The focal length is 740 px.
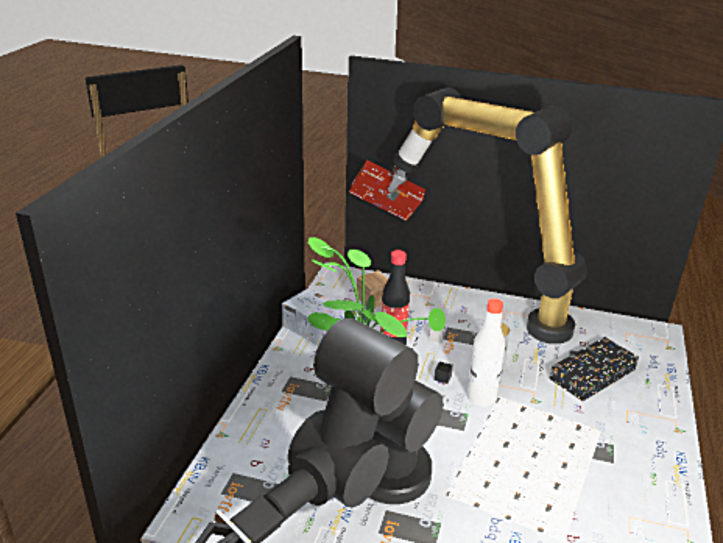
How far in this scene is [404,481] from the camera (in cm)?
126.1

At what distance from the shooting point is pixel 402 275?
1550 millimetres

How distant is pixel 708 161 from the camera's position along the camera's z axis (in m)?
1.752

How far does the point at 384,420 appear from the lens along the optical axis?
118.3cm

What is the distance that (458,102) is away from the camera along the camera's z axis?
1.671m

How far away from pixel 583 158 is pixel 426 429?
936 mm

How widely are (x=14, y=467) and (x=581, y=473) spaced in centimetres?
184.6

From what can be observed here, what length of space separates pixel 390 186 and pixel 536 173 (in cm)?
42.3

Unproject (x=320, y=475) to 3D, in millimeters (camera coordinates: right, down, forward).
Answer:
(-60, 297, 1075)

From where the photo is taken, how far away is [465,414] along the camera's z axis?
1.461 m

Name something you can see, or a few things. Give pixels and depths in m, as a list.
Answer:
- bottle [486, 358]: 1.421 m
- box [379, 192]: 1.880 m

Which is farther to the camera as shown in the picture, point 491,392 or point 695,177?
point 695,177

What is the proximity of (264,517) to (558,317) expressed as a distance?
889 mm

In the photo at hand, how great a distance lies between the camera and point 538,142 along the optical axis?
58.90 inches

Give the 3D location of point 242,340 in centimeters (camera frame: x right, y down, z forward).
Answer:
(-26.4, 15.4, 164.0)

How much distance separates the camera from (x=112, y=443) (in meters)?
1.177

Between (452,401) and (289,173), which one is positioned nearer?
(452,401)

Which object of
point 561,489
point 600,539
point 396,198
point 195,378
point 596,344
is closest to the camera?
point 600,539
